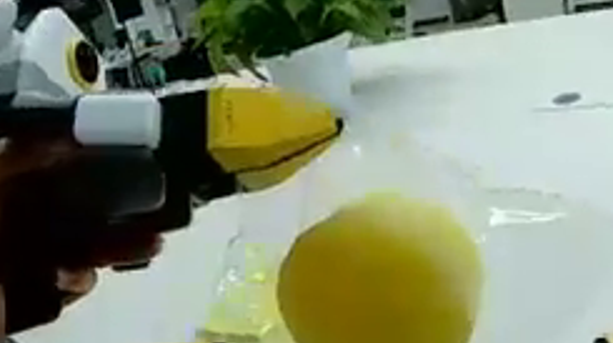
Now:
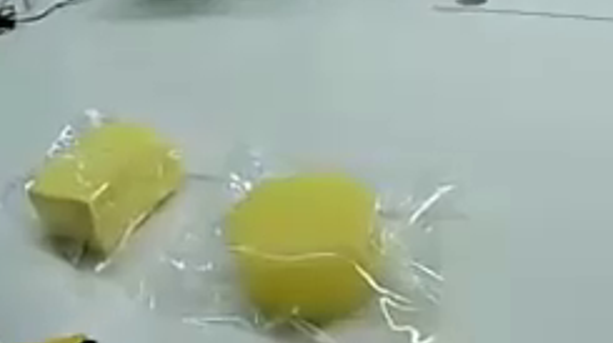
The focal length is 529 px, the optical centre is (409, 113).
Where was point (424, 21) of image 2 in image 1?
[527, 126]
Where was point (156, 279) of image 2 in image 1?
out of view
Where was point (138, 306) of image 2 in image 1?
out of view
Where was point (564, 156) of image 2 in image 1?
out of view
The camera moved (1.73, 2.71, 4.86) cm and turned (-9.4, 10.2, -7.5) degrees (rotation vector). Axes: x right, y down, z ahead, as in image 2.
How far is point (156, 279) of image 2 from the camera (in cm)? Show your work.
Match in image 1: out of view, so can't triangulate
Depth ≈ 26.0 cm
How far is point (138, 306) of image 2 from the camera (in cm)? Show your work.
Match in image 1: out of view, so can't triangulate
Depth ≈ 24.1 cm
